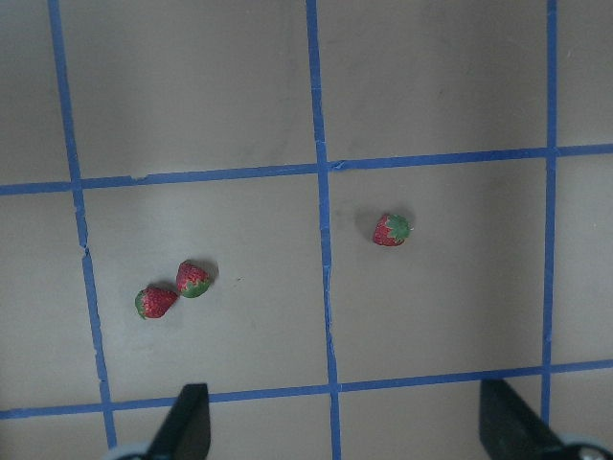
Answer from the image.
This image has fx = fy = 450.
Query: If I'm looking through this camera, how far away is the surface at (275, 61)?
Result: 42.9cm
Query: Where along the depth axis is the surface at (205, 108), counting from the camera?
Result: 43.3cm
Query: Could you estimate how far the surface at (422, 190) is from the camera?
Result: 45.5cm
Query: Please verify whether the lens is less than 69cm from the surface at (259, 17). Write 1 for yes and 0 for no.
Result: 1
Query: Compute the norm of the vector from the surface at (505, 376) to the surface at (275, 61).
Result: 41.3cm
